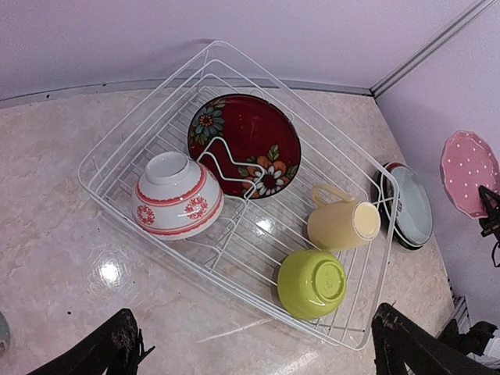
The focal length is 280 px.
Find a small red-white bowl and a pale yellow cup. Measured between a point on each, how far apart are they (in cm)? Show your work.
Small red-white bowl: pixel (177, 197), depth ≈ 27.3 cm
Pale yellow cup: pixel (344, 224), depth ≈ 37.1 cm
Difference across the image ≈ 21.0 cm
Depth difference = 37.1 − 27.3 = 9.8 cm
Distance = √(difference across the image² + depth difference²) = √(21.0² + 9.8²) = 23.2 cm
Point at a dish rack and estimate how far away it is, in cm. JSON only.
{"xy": [240, 253], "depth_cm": 40.1}
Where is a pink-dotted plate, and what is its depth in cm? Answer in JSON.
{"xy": [469, 163], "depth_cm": 46.5}
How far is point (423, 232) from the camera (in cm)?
59.3
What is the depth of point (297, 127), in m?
0.556
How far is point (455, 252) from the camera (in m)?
0.669
